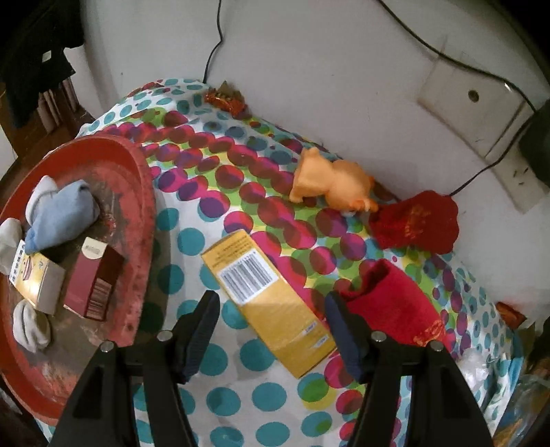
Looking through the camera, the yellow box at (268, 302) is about 10.6 cm away.
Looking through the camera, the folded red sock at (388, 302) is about 11.1 cm away.
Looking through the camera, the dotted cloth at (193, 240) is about 17.0 cm away.
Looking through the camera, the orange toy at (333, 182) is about 16.8 cm away.
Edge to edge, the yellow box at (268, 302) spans 2.9 cm.
